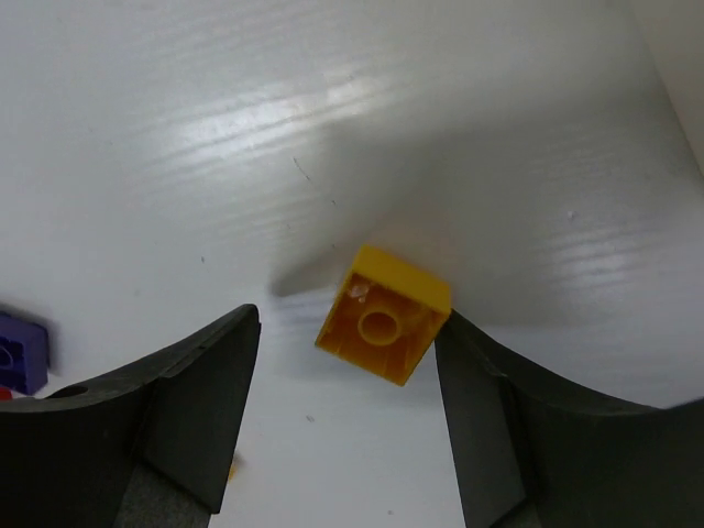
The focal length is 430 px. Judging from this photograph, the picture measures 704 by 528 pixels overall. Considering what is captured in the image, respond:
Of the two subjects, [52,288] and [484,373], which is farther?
[52,288]

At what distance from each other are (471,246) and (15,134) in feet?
0.53

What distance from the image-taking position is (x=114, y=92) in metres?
0.14

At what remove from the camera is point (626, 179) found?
12.1 centimetres

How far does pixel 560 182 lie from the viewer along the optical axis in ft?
0.41

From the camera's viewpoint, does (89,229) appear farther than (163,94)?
Yes

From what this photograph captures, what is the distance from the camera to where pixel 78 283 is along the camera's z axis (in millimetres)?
171

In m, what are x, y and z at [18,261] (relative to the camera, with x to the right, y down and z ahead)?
(-0.138, 0.000, 0.172)

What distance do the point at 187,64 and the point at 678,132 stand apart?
0.14 m

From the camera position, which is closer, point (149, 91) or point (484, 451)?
point (484, 451)

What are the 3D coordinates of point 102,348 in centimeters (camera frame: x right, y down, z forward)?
(-11.1, 3.7, 18.3)

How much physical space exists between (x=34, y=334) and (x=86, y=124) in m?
0.10

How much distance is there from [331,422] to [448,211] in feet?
0.33

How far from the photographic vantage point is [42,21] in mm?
131

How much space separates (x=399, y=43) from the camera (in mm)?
117

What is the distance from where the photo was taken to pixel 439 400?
16.4 centimetres

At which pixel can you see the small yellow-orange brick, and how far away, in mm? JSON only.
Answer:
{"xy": [383, 327], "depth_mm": 132}

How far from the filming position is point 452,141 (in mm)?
125

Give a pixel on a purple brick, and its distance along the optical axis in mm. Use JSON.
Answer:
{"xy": [22, 352], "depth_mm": 177}
